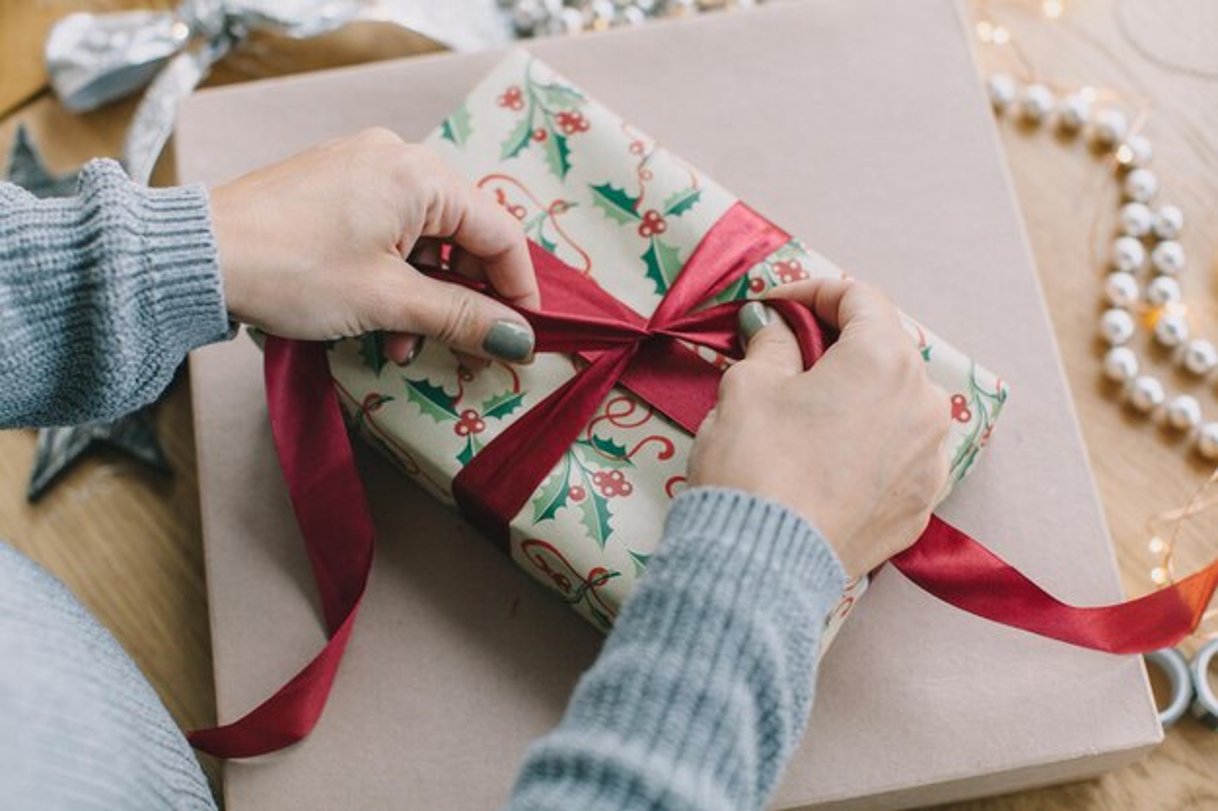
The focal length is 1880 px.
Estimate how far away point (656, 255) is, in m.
0.822
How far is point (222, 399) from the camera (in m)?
0.873
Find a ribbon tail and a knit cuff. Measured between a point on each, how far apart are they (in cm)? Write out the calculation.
Ribbon tail: pixel (322, 535), depth ≈ 82.2 cm
Knit cuff: pixel (752, 541), depth ≈ 67.3 cm
Offset in the image plane ≈ 17.7 cm
Depth offset = 82.2 - 67.3 = 14.9 cm
Total distance = √(offset in the image plane² + depth offset²) = √(17.7² + 14.9²) = 23.1 cm
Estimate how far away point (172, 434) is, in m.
0.922
